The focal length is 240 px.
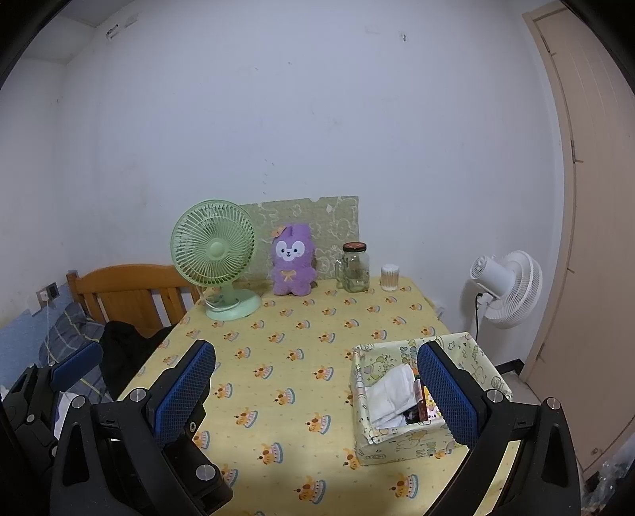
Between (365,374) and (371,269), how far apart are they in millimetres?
522

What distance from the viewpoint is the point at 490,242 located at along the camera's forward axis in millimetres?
785

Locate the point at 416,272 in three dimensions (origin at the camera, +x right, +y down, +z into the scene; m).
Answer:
(0.366, -0.005, 0.836)

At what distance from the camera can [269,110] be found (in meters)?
0.645

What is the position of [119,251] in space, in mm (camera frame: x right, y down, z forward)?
(-851, -94, 809)

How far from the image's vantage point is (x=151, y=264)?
826 mm

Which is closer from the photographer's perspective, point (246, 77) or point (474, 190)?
point (246, 77)

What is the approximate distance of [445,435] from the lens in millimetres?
211

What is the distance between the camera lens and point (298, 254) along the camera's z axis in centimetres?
72.6

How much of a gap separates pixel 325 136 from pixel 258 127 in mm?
215

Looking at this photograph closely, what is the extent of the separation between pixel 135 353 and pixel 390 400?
3.033 ft

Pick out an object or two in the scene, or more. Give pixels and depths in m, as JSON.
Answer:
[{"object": "folded white cloth", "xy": [391, 391], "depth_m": 0.295}, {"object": "paper-covered box", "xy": [370, 433], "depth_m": 0.207}]

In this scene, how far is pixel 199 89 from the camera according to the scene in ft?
1.966

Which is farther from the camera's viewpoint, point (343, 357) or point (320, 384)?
point (343, 357)

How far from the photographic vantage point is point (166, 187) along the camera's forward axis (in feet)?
2.384

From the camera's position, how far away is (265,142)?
2.254 feet

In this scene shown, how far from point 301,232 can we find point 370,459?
64.2cm

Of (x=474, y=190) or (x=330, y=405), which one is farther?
(x=474, y=190)
